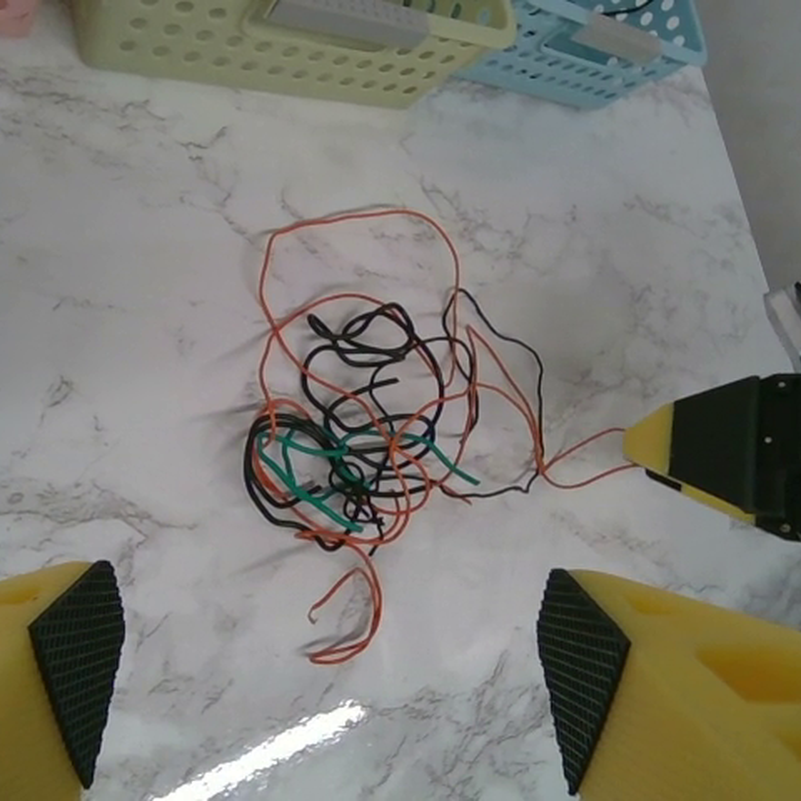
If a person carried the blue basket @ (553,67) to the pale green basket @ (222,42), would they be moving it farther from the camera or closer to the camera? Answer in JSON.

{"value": "closer"}

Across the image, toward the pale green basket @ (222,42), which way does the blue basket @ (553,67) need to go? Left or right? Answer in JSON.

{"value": "left"}

